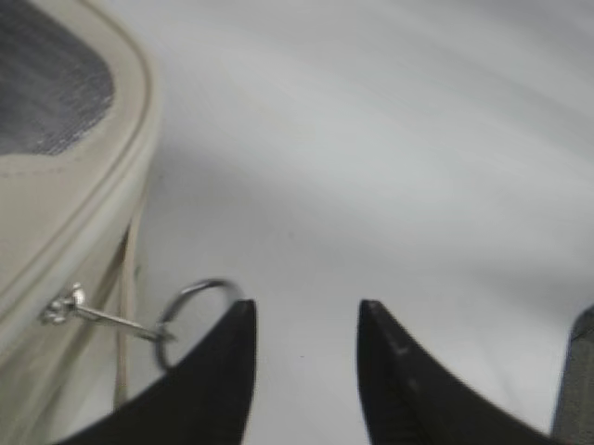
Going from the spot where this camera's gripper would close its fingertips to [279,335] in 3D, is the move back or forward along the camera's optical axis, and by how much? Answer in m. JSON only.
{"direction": "forward", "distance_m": 0.113}

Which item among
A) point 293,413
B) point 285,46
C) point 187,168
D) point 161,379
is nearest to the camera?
point 161,379

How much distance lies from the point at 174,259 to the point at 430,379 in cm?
18.2

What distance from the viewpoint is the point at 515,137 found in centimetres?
36.7

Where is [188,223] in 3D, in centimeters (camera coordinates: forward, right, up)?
(25.6, -6.1, -0.9)

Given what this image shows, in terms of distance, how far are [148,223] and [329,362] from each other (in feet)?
0.399

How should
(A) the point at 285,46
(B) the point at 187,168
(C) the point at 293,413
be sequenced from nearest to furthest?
1. (C) the point at 293,413
2. (B) the point at 187,168
3. (A) the point at 285,46

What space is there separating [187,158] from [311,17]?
20.2 cm

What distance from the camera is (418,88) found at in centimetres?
37.8

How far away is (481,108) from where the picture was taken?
37.9 cm

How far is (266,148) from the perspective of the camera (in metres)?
0.306

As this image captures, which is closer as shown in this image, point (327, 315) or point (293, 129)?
point (327, 315)

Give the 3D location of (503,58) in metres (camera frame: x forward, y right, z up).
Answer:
(0.431, 0.193, 0.139)

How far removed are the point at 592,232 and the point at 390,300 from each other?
0.173 m

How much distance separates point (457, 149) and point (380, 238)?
11.0 cm

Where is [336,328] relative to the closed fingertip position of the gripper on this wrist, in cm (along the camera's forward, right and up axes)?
(12.2, 1.9, -3.3)

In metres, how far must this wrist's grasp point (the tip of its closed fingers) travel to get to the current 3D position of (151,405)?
0.054

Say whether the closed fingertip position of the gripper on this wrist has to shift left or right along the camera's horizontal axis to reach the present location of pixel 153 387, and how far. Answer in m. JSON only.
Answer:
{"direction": "left", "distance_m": 0.027}

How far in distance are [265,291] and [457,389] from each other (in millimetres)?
174

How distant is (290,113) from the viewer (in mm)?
330

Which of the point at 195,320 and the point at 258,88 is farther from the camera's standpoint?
the point at 258,88

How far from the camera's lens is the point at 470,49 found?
1.404 feet

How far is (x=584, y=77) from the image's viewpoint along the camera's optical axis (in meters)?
0.443

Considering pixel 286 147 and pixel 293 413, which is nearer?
pixel 293 413

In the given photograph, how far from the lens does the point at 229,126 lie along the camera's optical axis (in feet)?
1.017

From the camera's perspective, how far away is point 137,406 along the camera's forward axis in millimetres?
72

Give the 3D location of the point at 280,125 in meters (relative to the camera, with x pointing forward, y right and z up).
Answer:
(0.322, -0.011, 0.058)
